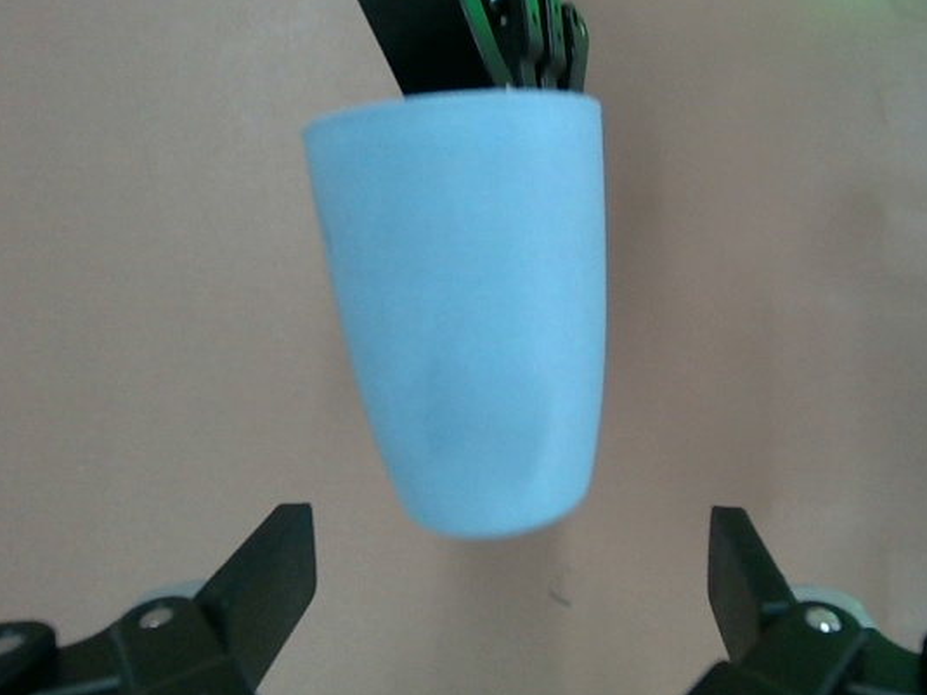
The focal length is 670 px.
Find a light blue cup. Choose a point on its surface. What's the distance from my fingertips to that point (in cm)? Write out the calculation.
Where the fingertips would meet: at (510, 547), depth ~ 16.4 cm
Light blue cup: at (461, 200), depth ~ 16.0 cm
Forward = object depth - fingertip depth = 16.0 - 16.4 = -0.4 cm
Right of the fingertips ~ -1.1 cm
Down from the fingertips ~ -8.4 cm
Total distance = sqrt(forward**2 + right**2 + down**2) = sqrt((-0.4)**2 + (-1.1)**2 + (-8.4)**2) = 8.5 cm
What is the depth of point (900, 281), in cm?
59.1
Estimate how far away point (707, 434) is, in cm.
52.8
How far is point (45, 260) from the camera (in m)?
0.427
